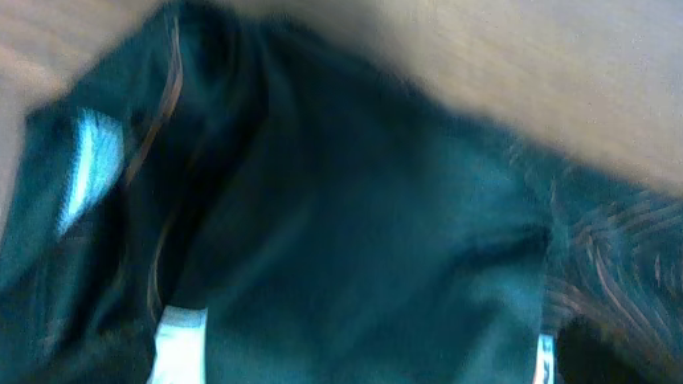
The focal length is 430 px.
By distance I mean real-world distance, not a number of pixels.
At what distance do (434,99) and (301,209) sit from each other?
0.310 ft

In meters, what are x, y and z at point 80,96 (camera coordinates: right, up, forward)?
(-0.104, 0.038, 0.173)

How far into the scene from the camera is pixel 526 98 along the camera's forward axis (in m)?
0.248

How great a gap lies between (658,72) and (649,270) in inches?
5.49

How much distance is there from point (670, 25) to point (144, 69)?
13.80 inches

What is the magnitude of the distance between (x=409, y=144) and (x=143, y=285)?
5.27 inches

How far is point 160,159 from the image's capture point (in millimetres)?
178

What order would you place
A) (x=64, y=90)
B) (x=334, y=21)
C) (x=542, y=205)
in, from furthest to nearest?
(x=542, y=205) > (x=334, y=21) > (x=64, y=90)

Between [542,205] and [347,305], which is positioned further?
[542,205]

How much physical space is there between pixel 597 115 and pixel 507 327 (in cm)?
15.1

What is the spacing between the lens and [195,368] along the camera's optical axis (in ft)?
0.570

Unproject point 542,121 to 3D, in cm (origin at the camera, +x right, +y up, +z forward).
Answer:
(11.9, 4.2, 25.0)

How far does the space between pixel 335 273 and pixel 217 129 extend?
0.083m

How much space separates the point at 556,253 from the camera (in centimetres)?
24.1

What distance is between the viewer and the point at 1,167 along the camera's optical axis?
0.164 m

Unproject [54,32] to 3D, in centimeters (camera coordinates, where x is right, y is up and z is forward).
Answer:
(-11.5, 6.4, 17.5)

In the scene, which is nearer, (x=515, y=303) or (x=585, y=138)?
(x=515, y=303)

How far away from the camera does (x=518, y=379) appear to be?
204 millimetres

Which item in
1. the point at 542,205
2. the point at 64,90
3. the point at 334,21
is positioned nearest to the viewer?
the point at 64,90

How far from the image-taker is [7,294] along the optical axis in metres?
0.158

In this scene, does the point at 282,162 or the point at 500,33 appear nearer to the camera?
the point at 282,162

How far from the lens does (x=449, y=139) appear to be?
0.222 meters

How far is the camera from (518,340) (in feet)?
0.691
